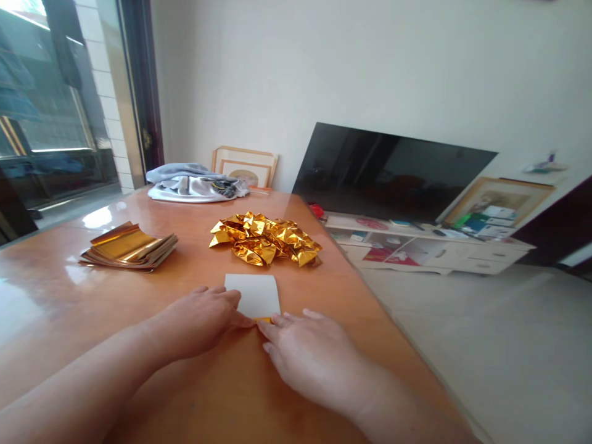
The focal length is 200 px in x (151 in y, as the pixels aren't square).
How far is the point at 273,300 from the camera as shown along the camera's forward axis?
359mm

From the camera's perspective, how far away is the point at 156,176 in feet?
2.71

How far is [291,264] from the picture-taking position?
0.50m

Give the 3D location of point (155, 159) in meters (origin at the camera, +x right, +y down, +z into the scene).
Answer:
(-0.911, -0.541, 1.150)

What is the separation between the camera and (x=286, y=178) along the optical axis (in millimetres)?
1515

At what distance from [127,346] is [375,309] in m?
0.40

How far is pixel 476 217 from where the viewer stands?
2.08 metres

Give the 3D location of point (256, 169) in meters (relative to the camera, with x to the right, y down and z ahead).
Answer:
(-0.320, -0.540, 1.525)

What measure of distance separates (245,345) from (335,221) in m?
1.39

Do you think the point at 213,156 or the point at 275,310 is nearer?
the point at 275,310

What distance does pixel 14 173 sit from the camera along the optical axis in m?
0.66

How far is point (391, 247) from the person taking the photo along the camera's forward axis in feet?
6.79

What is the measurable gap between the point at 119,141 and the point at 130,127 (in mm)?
203

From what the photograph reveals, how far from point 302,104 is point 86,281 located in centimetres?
155.4

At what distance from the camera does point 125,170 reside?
1.18 meters

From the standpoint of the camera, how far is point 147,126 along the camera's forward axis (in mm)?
1019

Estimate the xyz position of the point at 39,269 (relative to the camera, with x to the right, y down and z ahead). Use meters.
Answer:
(-0.501, 0.123, 0.296)

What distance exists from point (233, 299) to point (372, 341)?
0.24 meters

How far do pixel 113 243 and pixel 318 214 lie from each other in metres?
1.26
